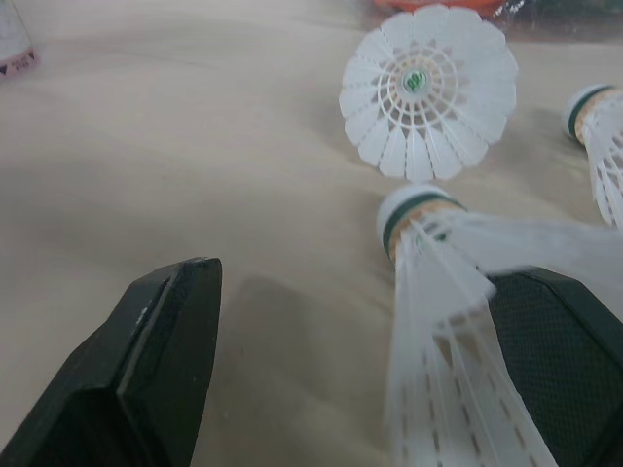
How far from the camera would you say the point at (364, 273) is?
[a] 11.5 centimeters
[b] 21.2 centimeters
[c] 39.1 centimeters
[a] 11.5 centimeters

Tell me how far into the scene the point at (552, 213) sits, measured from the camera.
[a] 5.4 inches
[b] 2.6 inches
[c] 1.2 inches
[a] 5.4 inches

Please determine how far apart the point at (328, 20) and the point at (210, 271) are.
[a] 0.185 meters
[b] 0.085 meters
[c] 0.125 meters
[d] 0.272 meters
[d] 0.272 meters

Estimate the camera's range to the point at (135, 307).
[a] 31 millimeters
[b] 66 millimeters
[b] 66 millimeters

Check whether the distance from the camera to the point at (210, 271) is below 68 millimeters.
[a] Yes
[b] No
[b] No

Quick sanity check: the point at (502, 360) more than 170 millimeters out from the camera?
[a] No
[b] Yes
[a] No

